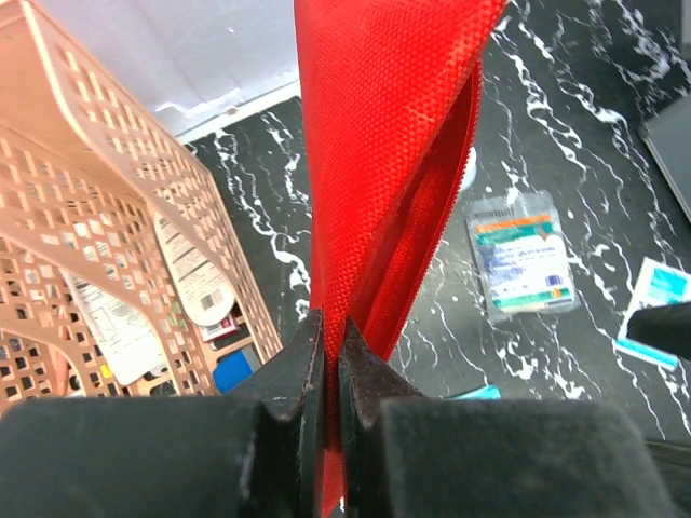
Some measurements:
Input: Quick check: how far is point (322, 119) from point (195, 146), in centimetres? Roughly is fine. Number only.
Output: 42
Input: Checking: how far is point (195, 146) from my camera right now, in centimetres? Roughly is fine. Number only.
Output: 49
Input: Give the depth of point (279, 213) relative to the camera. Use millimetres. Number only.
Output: 477
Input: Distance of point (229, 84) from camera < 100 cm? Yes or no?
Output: yes
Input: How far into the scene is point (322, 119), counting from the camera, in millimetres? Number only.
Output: 117
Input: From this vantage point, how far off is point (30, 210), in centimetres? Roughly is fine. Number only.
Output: 28
